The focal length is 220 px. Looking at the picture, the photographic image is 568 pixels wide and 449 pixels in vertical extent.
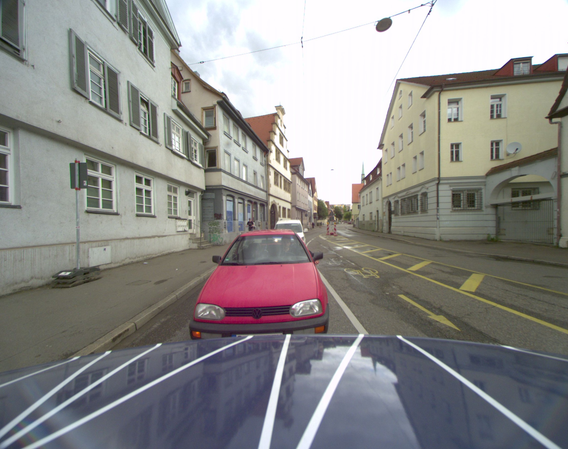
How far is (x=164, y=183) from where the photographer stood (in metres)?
10.1

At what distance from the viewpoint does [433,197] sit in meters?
15.7

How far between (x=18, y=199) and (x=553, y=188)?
66.5 ft

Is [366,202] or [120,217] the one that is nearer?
[120,217]

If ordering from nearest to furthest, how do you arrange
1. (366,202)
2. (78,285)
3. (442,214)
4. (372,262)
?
(78,285), (372,262), (442,214), (366,202)

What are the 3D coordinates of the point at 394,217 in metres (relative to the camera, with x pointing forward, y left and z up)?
(23.46, -12.19, 0.82)

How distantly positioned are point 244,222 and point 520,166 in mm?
18310

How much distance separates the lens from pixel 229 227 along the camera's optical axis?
51.1 feet

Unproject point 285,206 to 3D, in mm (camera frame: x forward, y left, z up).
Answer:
(30769, -223, 2490)

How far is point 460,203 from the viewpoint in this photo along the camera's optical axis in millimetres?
15696

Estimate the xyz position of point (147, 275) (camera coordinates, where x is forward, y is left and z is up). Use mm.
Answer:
(6829, 4258, -1579)

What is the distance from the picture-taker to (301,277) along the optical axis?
3.05m

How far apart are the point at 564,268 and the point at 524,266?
3.12ft

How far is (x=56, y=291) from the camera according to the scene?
4.96 metres

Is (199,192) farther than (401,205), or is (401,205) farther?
(401,205)

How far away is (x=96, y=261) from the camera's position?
6.42 m

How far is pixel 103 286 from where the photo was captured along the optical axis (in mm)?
5594

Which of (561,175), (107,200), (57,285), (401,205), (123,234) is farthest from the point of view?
(401,205)

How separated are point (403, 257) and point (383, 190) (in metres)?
19.7

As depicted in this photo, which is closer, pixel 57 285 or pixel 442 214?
pixel 57 285

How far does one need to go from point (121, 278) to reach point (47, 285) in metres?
1.46

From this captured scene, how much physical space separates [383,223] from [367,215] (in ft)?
27.8

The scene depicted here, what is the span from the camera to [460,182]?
1498cm
